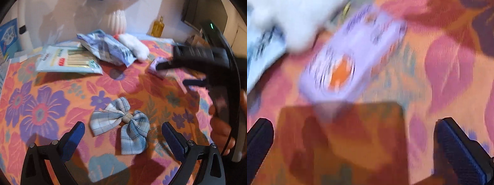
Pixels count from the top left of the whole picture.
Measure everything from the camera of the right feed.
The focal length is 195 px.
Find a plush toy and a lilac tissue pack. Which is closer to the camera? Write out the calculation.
Plush toy: pixel (297, 4), depth ≈ 15.2 cm
Lilac tissue pack: pixel (351, 58), depth ≈ 12.7 cm
Comparison: 12.7 < 15.2
Closer: lilac tissue pack
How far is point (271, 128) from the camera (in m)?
0.102
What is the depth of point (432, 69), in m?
0.123
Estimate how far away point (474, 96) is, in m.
0.105
